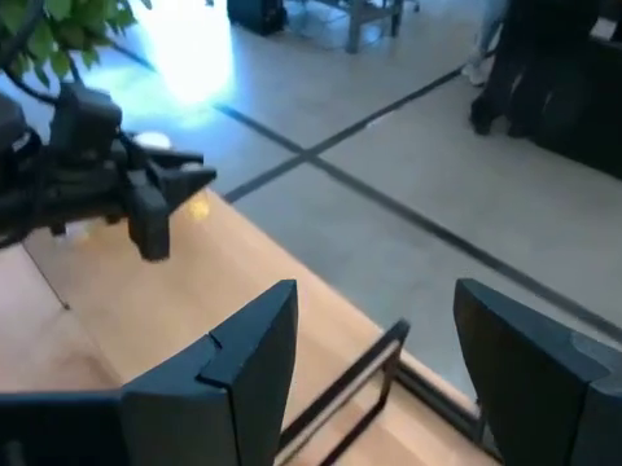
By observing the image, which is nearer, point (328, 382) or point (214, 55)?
point (328, 382)

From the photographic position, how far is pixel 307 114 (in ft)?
8.51

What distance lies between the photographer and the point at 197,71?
9.776 ft

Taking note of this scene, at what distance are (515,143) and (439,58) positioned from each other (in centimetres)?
120.5

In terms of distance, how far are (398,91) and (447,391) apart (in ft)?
8.72

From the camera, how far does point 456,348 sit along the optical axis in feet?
4.79

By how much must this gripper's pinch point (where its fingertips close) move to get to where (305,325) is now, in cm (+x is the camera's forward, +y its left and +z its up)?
(29.3, 2.4, -7.0)

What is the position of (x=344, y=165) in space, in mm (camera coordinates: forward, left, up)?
(2228, -179, 360)

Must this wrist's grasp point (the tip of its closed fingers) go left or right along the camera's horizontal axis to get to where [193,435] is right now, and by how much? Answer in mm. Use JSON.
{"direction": "left", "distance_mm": 33}

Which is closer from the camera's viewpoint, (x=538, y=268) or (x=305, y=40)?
(x=538, y=268)

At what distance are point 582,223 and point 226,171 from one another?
1776 mm

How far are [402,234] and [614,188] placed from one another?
4.144ft

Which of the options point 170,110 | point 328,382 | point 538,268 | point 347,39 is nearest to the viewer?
point 328,382

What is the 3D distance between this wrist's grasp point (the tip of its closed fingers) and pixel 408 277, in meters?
1.64

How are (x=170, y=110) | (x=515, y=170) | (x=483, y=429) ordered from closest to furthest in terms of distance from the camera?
(x=483, y=429) → (x=515, y=170) → (x=170, y=110)

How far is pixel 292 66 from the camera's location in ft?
10.07

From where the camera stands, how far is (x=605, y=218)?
1945mm

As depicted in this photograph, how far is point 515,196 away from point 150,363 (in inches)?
81.93

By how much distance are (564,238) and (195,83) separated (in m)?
2.40

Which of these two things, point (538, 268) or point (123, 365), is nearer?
point (123, 365)

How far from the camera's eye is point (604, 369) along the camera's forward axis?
58 mm

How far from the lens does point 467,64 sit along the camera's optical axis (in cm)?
300.3

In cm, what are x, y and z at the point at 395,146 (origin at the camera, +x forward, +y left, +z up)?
(236.4, -48.6, 49.0)

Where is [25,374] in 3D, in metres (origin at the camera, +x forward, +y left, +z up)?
(0.520, 0.332, -0.166)

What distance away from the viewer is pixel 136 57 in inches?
123.09

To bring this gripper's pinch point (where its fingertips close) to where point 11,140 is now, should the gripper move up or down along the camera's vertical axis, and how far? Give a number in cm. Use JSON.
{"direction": "up", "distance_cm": 7.8}

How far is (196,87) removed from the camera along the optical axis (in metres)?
2.82
